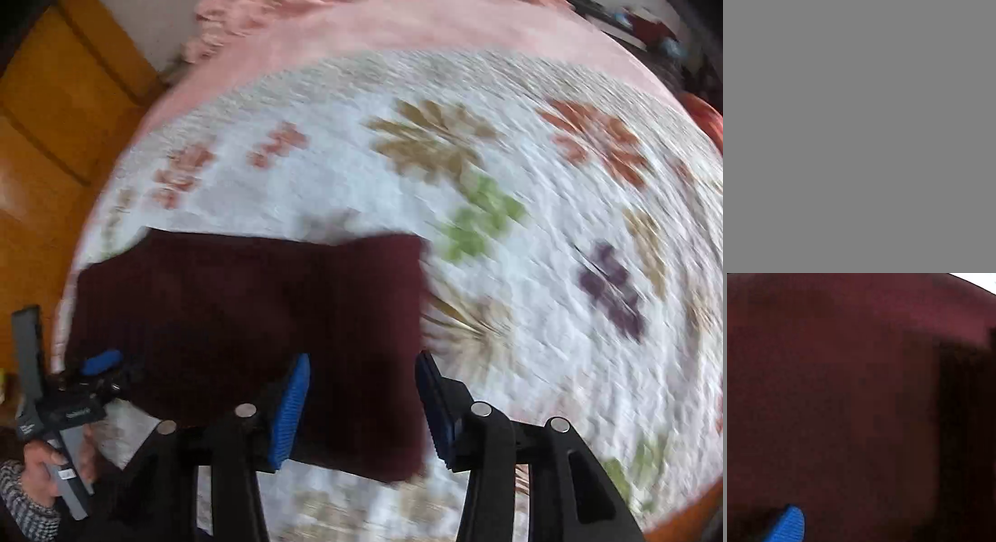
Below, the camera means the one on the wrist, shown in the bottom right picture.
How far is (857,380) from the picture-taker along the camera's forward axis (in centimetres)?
15.3

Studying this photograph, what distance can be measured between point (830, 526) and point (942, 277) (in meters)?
0.18

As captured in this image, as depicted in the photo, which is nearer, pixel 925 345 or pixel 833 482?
pixel 833 482

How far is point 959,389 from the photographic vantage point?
0.506ft

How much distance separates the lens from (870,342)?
161mm

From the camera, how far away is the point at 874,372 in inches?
6.12

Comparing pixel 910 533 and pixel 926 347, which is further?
pixel 926 347

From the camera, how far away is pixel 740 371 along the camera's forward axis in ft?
0.50

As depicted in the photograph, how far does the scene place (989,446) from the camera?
133 millimetres

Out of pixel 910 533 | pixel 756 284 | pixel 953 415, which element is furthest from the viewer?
pixel 756 284

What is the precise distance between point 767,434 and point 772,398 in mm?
20

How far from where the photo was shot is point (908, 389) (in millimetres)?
153

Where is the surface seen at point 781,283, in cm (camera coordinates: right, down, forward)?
(-5.6, -8.2, 17.1)

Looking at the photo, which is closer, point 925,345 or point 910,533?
point 910,533

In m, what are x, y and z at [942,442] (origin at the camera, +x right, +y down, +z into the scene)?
(0.042, 0.018, 0.143)

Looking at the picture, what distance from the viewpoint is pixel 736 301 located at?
16.7 centimetres

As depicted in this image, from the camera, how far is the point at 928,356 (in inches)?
6.35

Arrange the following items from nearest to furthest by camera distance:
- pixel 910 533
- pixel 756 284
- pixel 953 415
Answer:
pixel 910 533, pixel 953 415, pixel 756 284

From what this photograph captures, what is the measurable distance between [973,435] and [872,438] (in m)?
0.05

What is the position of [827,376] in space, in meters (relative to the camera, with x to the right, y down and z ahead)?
(-0.019, -0.017, 0.153)

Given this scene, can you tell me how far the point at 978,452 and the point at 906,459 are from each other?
3.8cm

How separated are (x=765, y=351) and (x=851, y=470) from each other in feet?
0.27

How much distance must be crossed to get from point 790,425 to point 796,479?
2.7 centimetres
